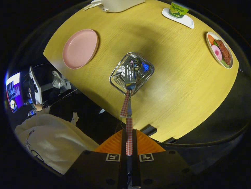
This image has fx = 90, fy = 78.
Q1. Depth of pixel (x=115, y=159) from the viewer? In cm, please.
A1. Approximately 5.5 centimeters.

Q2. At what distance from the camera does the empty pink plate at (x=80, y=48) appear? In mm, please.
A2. Approximately 283 millimeters.

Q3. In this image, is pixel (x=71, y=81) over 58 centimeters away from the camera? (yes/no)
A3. No.

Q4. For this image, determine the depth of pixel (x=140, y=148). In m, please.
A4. Approximately 0.081 meters.

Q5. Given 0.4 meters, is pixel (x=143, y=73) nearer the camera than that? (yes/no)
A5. Yes.

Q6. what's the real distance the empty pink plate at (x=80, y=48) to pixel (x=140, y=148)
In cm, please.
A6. Approximately 42.4 centimeters.

